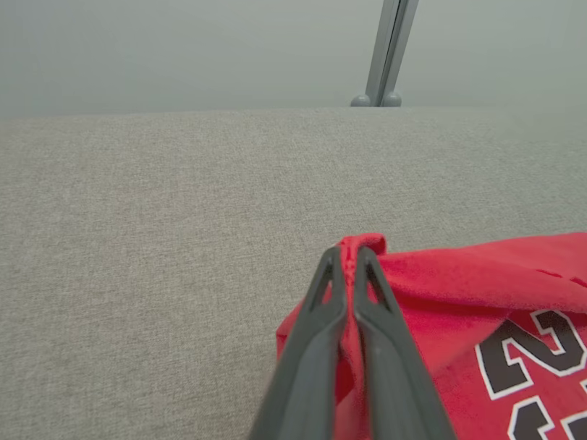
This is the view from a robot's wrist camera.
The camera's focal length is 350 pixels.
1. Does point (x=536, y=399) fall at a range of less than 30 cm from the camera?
Yes.
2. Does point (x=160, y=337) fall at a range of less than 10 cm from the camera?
No.
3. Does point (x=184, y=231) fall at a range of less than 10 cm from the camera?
No.
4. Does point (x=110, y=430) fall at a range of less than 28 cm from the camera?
Yes.
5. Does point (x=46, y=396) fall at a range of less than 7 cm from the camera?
No.
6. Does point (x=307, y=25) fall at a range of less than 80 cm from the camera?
Yes.
